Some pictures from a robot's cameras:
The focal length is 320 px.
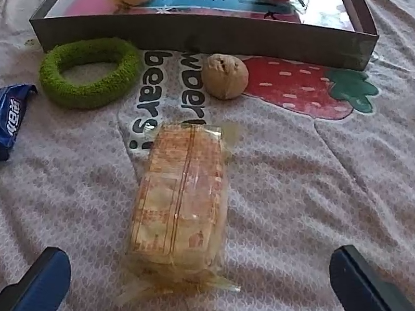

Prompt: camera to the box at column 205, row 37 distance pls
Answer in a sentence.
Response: The image puts the box at column 205, row 37 at a depth of 242 mm.

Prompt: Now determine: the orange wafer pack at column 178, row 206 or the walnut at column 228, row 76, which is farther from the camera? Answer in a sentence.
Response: Of the two, the orange wafer pack at column 178, row 206 and the walnut at column 228, row 76, the farther is the walnut.

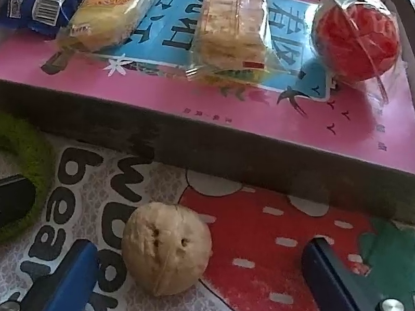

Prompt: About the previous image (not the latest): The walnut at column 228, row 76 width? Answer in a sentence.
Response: Side to side, the width of the walnut at column 228, row 76 is about 32 mm.

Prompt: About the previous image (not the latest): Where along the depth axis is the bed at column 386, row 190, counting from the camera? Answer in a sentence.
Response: Relative to the camera, the bed at column 386, row 190 sits at a depth of 166 mm.

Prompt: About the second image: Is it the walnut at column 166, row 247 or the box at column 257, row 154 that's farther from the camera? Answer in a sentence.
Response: As for the walnut at column 166, row 247 and the box at column 257, row 154, the farther away is the box.

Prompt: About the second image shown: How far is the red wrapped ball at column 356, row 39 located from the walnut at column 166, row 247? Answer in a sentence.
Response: The distance from the red wrapped ball at column 356, row 39 to the walnut at column 166, row 247 is 126 mm.

